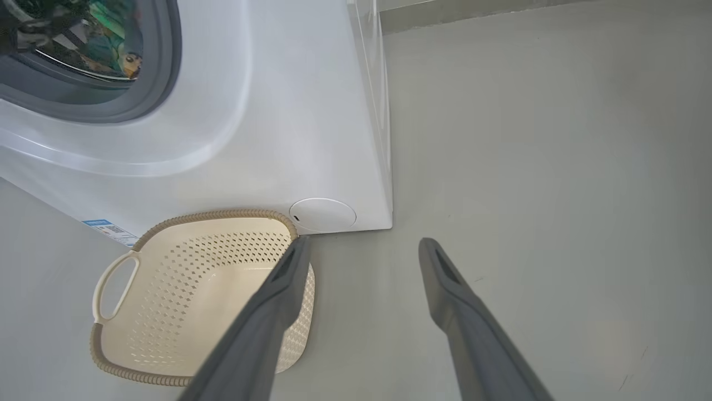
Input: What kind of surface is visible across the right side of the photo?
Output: A smooth grey floor
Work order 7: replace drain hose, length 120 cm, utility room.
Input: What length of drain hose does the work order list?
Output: The work order lists a drain hose length of 120 cm.
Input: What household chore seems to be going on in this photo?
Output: Someone or something seems to be doing laundry.
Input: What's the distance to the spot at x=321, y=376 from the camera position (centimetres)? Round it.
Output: 36
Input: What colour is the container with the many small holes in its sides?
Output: Cream or beige
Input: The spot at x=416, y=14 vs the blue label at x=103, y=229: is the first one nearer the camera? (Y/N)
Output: N
